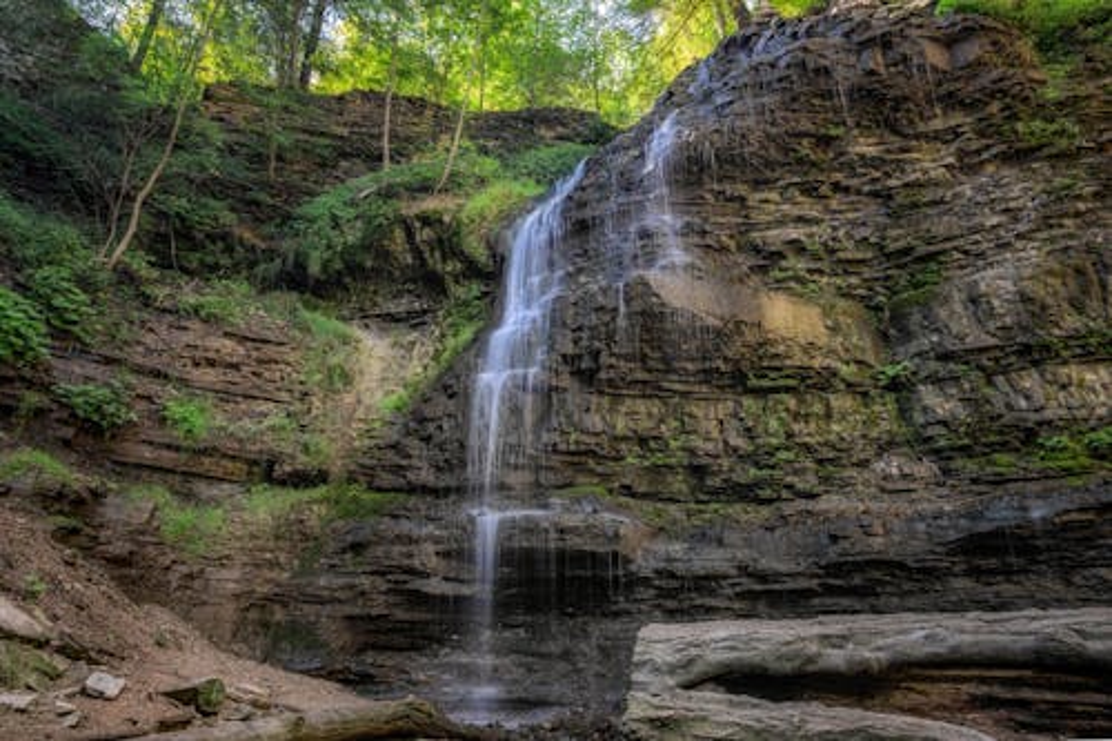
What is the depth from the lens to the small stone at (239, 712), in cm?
520.5
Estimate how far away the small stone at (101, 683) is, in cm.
491.8
